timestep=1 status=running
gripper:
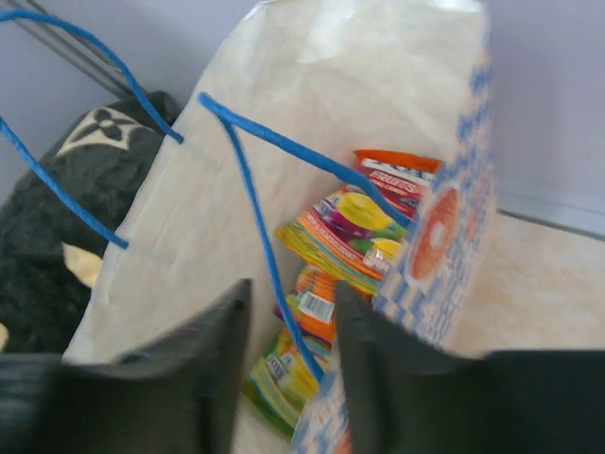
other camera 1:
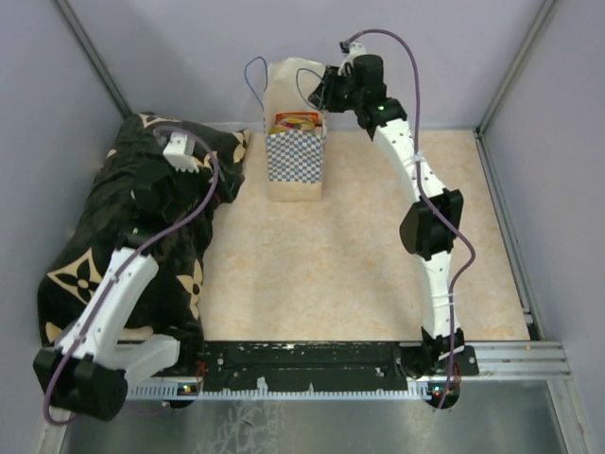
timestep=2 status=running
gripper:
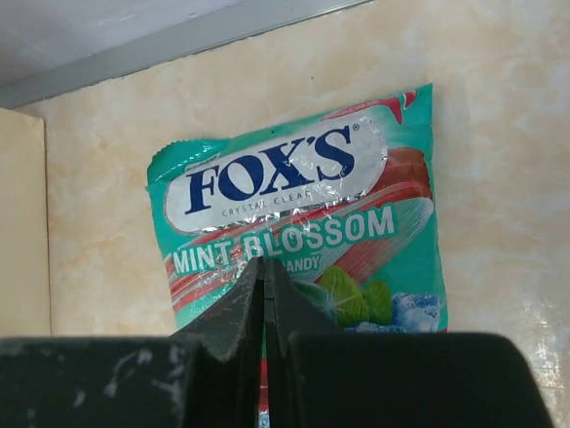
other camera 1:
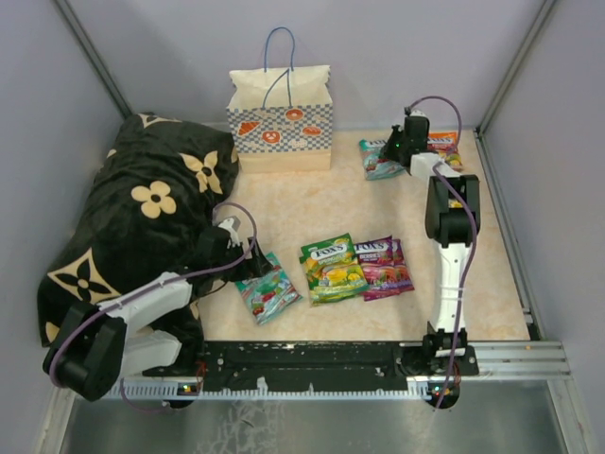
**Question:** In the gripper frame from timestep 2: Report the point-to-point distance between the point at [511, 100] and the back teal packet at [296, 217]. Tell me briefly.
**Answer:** Approximately 9.2 cm.

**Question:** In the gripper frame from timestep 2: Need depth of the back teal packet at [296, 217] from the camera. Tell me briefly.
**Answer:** Estimated at 13.8 cm.

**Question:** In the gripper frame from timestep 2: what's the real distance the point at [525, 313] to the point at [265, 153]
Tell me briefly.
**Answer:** Best guess: 11.1 cm.

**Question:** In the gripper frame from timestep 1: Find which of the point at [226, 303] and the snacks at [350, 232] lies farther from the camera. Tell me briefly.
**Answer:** The snacks at [350, 232] is more distant.

